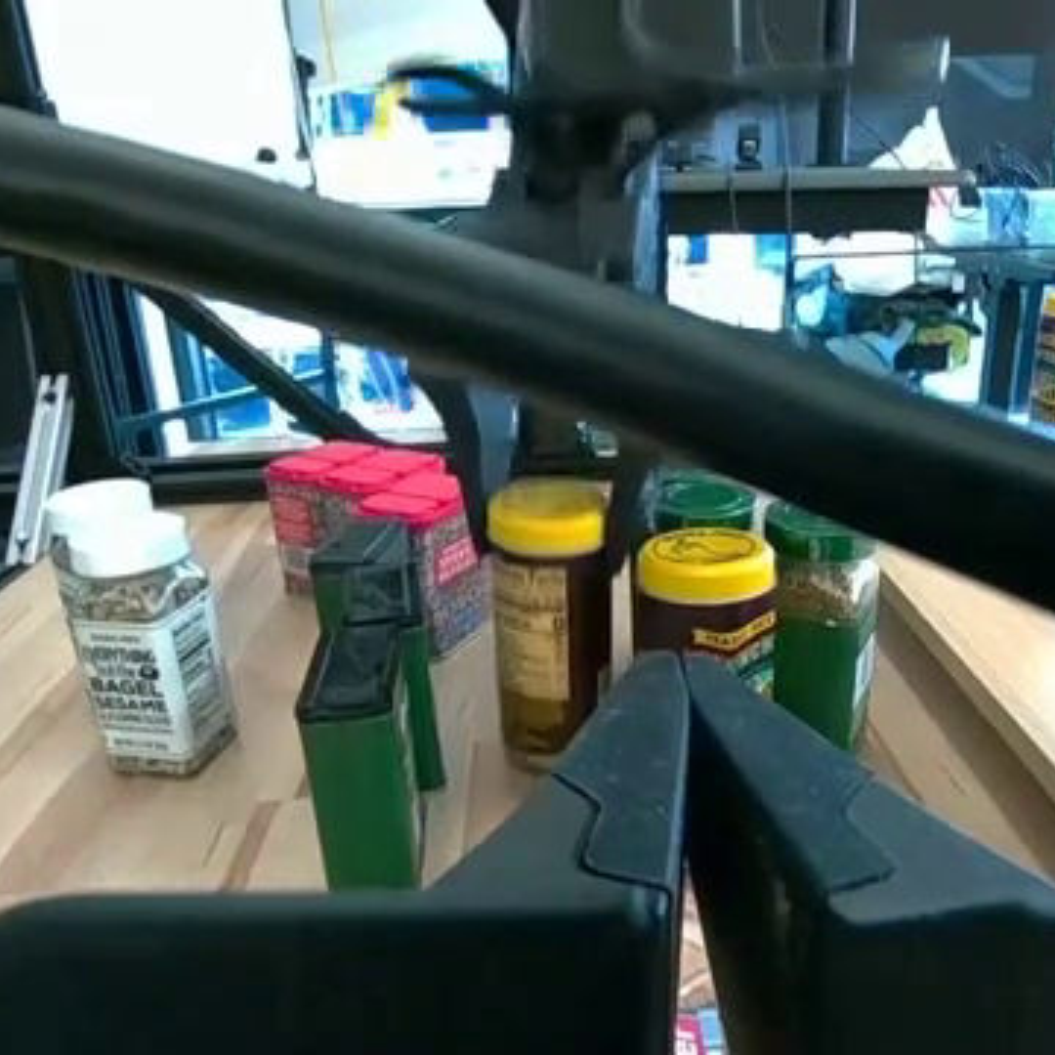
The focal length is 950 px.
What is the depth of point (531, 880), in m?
0.059
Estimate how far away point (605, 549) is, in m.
0.355
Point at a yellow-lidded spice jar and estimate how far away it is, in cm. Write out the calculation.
Position in the image: (552, 590)
Edge pixels: (497, 626), (611, 619)
Apparent size = sqrt((611 - 497)^2 + (626 - 619)^2) = 114 px
Physical size: about 4.4 cm
Depth = focal length * physical size / apparent size = 950 * 4.4 / 114 = 36.7 cm
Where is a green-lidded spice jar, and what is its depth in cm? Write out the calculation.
Position in the image: (356, 704)
Edge pixels: (305, 765), (407, 752)
Apparent size = sqrt((407 - 305)^2 + (765 - 752)^2) = 103 px
Physical size: about 2.4 cm
Depth = focal length * physical size / apparent size = 950 * 2.4 / 103 = 22.1 cm
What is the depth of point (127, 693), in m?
0.391
